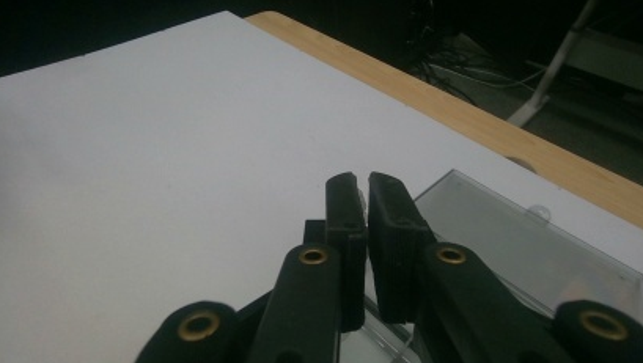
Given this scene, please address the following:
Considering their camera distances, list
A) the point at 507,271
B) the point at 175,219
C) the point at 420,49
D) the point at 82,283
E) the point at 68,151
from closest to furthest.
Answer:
1. the point at 82,283
2. the point at 507,271
3. the point at 175,219
4. the point at 68,151
5. the point at 420,49

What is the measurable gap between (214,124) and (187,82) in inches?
4.10

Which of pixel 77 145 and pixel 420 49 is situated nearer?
pixel 77 145

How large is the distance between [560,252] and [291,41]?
50.2 cm

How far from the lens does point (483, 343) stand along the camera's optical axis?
0.156 ft

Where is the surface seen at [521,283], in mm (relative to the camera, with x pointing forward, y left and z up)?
(281, -166, -85)

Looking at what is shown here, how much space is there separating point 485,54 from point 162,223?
88.59 inches

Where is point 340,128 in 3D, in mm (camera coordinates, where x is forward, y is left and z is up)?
(411, -23, 64)

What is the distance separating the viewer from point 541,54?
155.7 cm

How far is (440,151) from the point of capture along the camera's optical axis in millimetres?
389

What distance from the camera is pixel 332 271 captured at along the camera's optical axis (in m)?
0.066

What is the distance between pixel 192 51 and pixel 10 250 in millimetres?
357

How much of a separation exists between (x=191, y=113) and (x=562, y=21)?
1.664 metres

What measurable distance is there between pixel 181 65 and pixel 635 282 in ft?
1.881

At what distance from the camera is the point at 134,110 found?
0.419 meters

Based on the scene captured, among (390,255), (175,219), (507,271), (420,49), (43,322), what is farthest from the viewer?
(420,49)

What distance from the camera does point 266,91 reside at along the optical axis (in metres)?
0.457

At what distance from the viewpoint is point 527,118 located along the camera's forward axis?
162.8cm

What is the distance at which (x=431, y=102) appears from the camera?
1.601 ft

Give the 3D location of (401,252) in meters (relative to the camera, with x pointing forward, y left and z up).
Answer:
(0.074, -0.017, -0.015)

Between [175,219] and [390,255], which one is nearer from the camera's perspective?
[390,255]

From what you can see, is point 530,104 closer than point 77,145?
No

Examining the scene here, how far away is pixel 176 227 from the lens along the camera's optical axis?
0.308 metres
